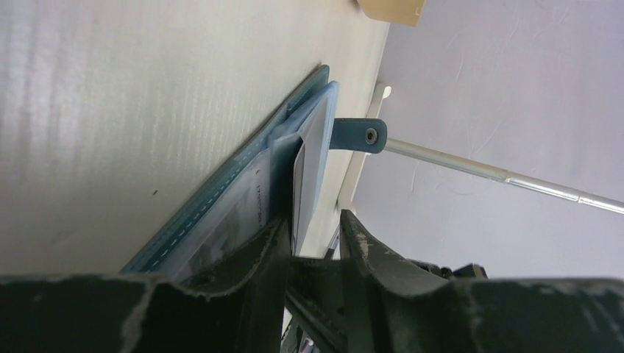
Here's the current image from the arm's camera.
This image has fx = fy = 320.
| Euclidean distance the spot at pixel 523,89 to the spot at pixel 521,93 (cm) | 0.8 |
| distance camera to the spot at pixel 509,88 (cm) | 63.9 |
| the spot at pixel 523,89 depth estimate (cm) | 63.3 |
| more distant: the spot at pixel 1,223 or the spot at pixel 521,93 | spot at pixel 521,93 |
